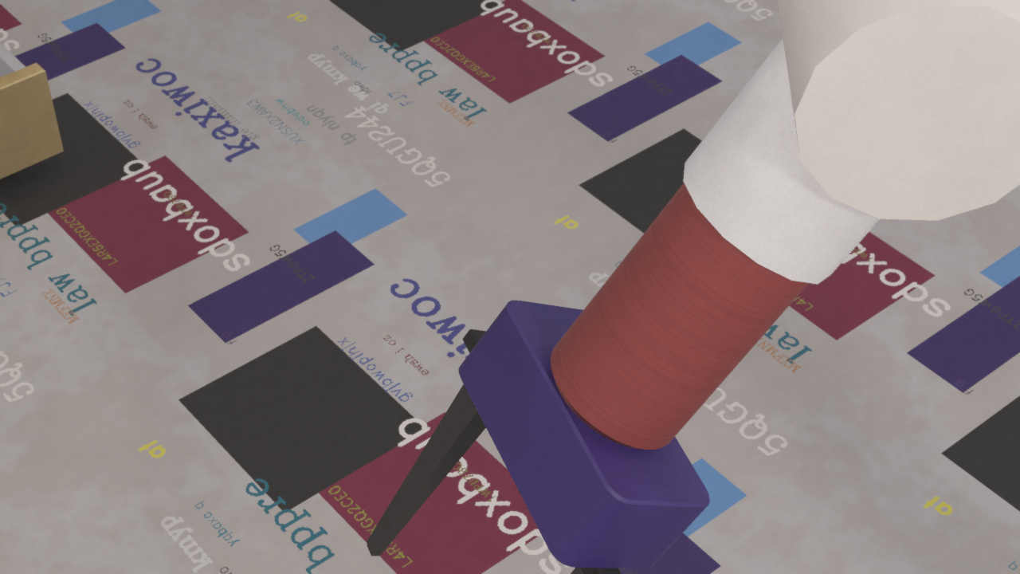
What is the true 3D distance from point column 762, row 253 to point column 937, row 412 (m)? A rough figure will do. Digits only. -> 0.57
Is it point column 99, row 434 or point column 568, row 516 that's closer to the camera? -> point column 568, row 516
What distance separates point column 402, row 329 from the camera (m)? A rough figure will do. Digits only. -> 1.05
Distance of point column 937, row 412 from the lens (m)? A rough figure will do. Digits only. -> 1.00
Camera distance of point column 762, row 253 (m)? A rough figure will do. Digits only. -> 0.47
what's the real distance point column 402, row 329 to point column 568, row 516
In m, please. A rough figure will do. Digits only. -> 0.55
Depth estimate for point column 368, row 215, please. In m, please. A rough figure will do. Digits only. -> 1.13
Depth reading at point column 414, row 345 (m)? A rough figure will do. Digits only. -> 1.04
